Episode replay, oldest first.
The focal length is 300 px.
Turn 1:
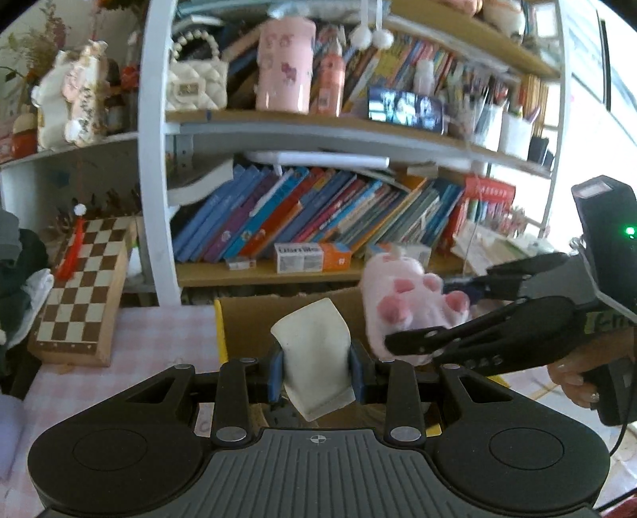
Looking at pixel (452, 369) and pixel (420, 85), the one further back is pixel (420, 85).
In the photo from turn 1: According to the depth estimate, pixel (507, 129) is 19.8 in from the camera.
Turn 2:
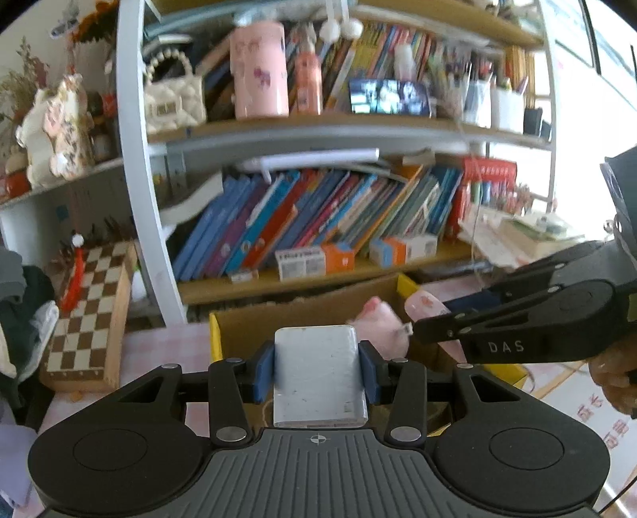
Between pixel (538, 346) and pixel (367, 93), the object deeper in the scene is pixel (367, 93).
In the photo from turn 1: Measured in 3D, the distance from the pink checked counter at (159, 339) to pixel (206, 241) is 8.5 in.
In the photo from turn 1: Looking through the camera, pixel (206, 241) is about 21.5 in away.
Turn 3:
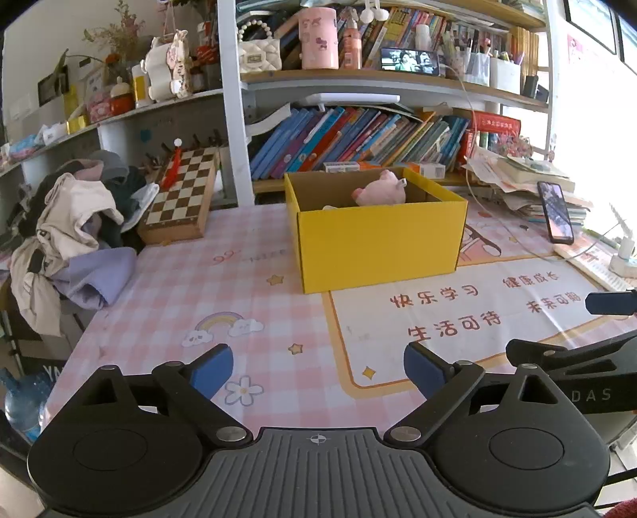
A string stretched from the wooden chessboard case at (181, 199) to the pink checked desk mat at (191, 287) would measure 10.0 in.
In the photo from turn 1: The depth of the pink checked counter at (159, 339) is 16.0 in.
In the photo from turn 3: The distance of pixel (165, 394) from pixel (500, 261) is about 20.8 in.
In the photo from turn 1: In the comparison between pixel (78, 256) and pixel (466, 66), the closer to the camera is pixel (78, 256).
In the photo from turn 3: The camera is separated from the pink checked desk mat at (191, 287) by 16.8 in.
